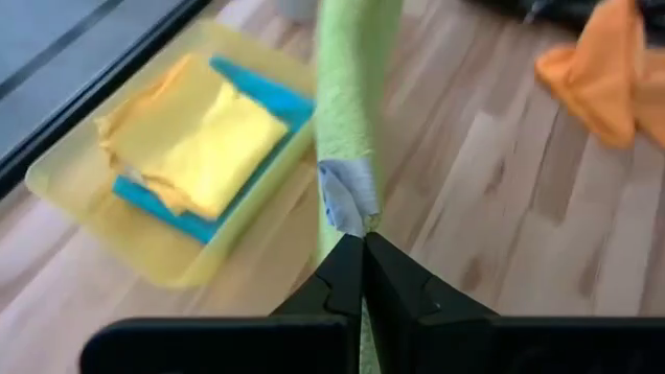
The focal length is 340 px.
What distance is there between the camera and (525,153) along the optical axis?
0.402 meters

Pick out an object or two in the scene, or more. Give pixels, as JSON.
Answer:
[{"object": "small grey-white label", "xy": [344, 196]}]

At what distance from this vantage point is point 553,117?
42.4cm

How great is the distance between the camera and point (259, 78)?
1.322ft

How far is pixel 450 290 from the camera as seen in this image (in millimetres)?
67

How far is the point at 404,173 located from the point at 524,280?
166mm

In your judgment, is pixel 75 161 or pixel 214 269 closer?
pixel 214 269

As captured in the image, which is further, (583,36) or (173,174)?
(583,36)

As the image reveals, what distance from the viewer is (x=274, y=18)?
1.598 feet

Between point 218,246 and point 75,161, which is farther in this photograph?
point 75,161

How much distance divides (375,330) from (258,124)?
32.9 centimetres

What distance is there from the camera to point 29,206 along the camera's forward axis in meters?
0.363

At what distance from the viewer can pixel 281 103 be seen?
393 millimetres

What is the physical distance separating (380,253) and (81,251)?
0.376m

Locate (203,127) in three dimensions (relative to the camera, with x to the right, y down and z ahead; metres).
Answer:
(-0.136, -0.062, 0.357)

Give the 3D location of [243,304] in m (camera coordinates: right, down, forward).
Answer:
(-0.087, 0.115, 0.329)

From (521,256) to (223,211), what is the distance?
313 mm

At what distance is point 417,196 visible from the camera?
0.378 metres
